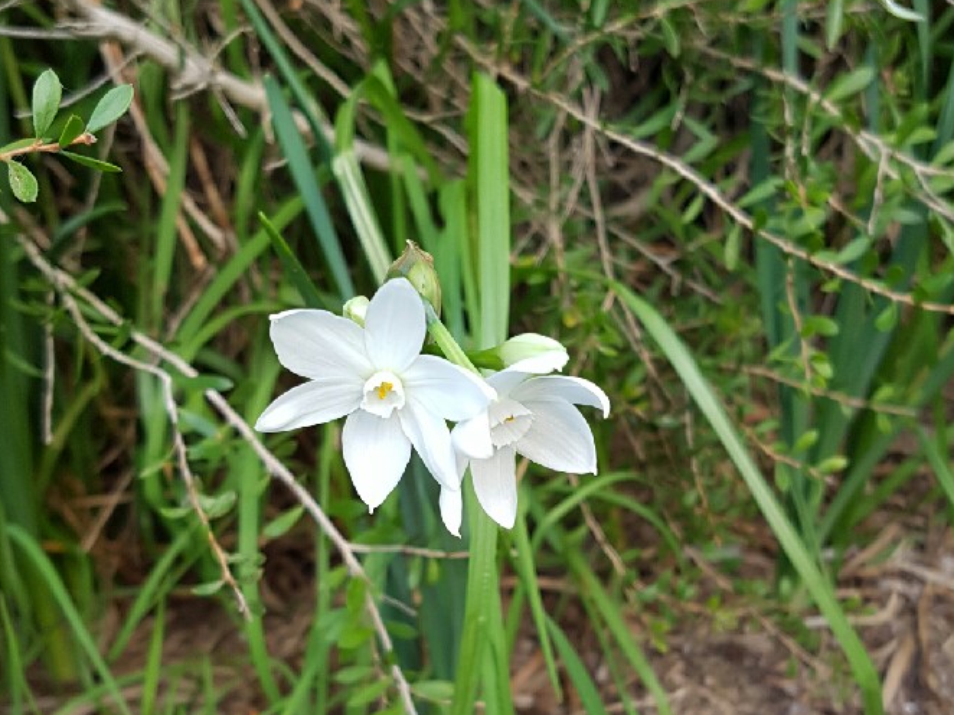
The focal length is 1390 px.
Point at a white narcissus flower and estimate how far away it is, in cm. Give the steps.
Position in the image: (373, 389)
Edge pixels: (278, 312), (460, 476)
Apparent size = √((460 − 278)² + (476 − 312)²) = 245 px
Actual size ≈ 3.8 cm
Depth = focal length × actual size / apparent size = 1390 × 3.8 / 245 = 21.6 cm
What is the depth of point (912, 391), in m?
0.406
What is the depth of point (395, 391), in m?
0.214
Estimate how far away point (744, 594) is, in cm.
38.8
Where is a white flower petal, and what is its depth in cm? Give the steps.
Position in the image: (310, 404)
Edge pixels: (255, 424), (360, 387)
Apparent size = √((360 − 255)² + (424 − 387)²) = 111 px
Actual size ≈ 1.8 cm
Depth = focal length × actual size / apparent size = 1390 × 1.8 / 111 = 22.5 cm
